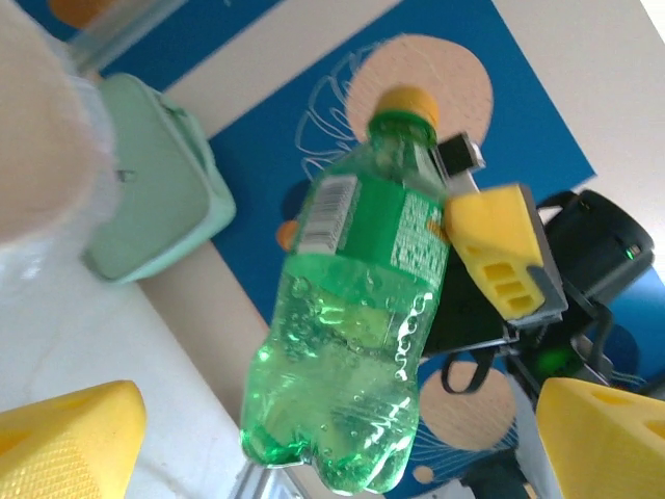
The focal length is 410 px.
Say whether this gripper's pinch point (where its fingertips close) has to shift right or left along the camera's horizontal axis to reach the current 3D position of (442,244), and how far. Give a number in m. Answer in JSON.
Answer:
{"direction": "right", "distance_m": 0.038}

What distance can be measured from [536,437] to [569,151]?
0.49m

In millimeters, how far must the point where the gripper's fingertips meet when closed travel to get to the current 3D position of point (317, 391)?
36

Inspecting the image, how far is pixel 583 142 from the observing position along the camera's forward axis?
25.85 inches

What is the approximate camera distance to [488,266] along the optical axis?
159 mm

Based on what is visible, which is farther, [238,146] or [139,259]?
[238,146]

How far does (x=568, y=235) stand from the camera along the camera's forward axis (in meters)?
0.26

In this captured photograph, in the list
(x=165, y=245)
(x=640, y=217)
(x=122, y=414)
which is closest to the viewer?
(x=122, y=414)

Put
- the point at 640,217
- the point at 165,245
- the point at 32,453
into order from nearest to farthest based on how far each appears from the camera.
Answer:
the point at 32,453 < the point at 165,245 < the point at 640,217

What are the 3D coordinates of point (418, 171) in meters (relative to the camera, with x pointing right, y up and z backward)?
(0.031, 0.029, -0.151)

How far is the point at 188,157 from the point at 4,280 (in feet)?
1.50

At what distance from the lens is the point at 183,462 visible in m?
0.56

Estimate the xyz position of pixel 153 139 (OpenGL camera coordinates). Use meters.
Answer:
(-0.256, 0.156, -0.579)

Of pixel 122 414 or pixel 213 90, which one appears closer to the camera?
pixel 122 414

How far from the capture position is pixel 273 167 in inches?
28.12

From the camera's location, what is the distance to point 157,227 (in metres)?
0.59

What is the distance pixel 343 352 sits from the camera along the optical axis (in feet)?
0.43

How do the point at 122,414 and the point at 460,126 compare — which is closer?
the point at 122,414

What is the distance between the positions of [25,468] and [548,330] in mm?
312

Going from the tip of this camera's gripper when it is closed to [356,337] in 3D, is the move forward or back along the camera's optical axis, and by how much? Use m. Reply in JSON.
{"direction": "forward", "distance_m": 0.039}

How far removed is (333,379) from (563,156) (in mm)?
685

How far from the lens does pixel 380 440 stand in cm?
12.6

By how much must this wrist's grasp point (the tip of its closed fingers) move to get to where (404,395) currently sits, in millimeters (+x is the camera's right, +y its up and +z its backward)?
(22, -13, -39)

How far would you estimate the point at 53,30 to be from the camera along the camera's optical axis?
63.3 centimetres

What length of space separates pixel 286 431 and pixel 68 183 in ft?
0.57

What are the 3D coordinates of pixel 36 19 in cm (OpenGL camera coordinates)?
(-43.8, 34.0, -60.0)

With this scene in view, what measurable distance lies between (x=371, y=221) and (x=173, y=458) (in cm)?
55.4
